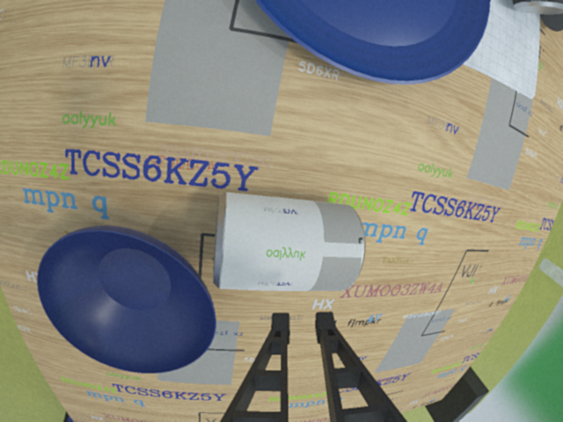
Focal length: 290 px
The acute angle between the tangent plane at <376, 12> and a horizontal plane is 0°.
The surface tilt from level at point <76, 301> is 42°.
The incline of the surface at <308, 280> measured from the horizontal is 15°.
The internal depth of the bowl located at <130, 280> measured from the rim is 5.1 centimetres.
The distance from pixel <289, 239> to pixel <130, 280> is 17.2 centimetres.
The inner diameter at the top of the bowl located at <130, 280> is 16.5 centimetres.
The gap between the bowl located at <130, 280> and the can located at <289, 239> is 0.7 centimetres.
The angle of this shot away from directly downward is 26°.
